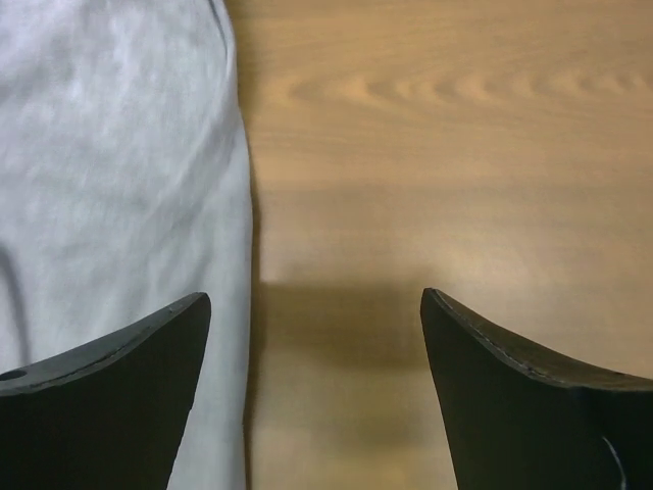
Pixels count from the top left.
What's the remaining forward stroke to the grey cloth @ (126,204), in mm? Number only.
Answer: 61
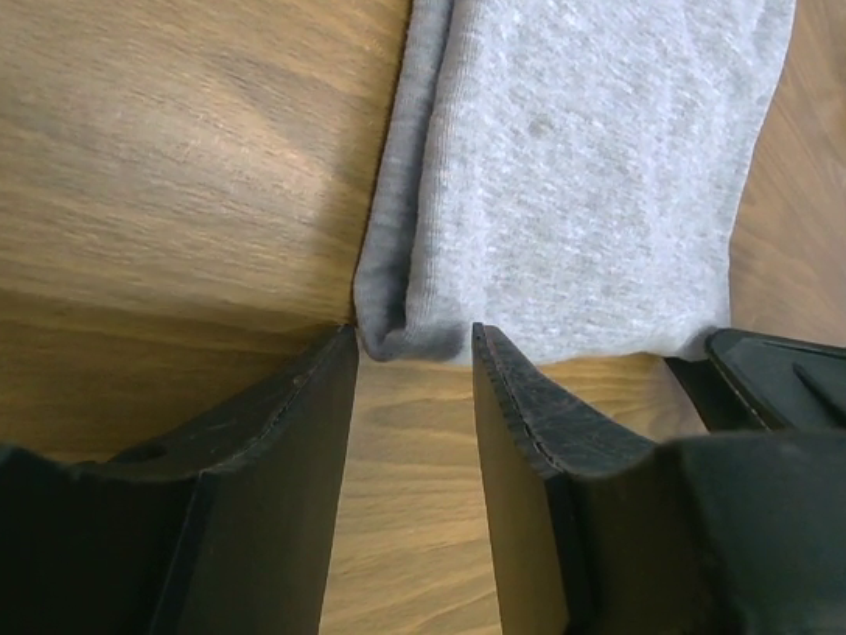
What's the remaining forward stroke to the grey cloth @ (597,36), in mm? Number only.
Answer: 96
